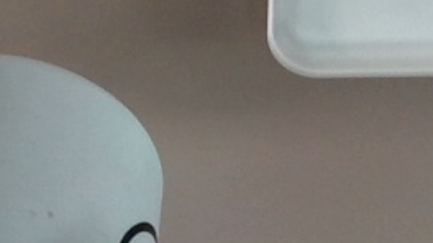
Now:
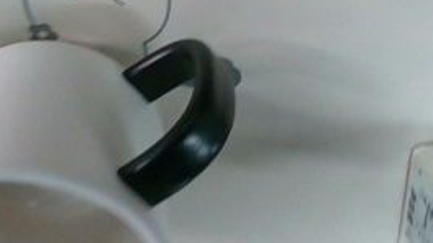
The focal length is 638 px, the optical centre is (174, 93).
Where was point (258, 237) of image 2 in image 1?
out of view
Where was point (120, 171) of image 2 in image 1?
moved
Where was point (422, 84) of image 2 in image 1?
out of view
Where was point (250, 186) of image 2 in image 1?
out of view
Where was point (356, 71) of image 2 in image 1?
out of view
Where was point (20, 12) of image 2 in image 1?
out of view
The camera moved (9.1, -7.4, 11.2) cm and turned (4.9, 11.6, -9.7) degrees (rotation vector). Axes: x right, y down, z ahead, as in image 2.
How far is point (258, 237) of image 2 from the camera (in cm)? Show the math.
In image 1: out of view, so can't triangulate
Depth ≈ 29.2 cm
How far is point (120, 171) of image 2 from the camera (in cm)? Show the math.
In image 1: it moved, so can't triangulate
Depth ≈ 17.5 cm
